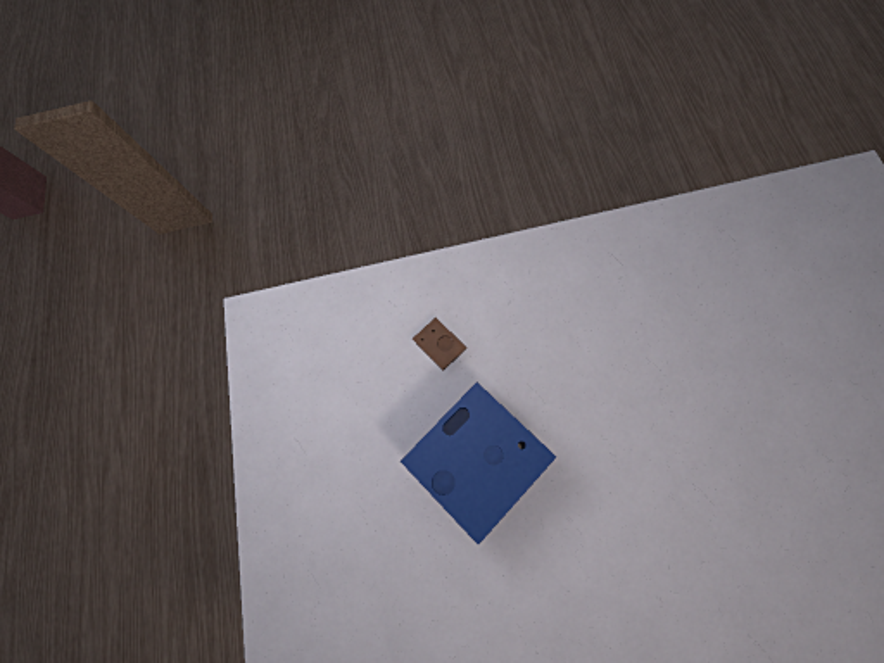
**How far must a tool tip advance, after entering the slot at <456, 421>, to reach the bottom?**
2.0 centimetres

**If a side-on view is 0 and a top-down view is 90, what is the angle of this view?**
72°

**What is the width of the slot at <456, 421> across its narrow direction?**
1.9 centimetres

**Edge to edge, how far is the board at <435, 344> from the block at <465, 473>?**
5.5 centimetres

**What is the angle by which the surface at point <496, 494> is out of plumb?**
90°

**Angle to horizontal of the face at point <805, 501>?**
0°

